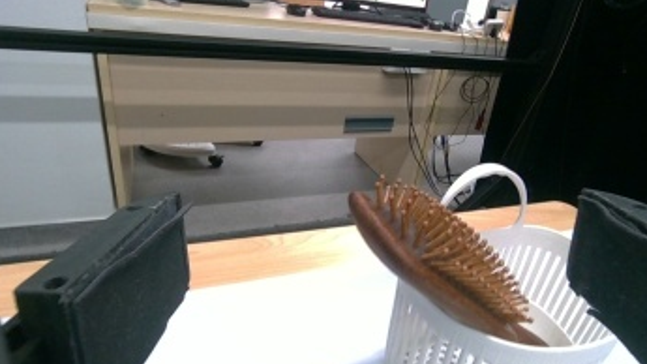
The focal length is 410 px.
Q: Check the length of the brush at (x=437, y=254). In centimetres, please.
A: 11.5
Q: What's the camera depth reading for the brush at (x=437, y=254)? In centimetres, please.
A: 19.9
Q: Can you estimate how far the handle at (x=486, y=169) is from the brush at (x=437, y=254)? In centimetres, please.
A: 11.7
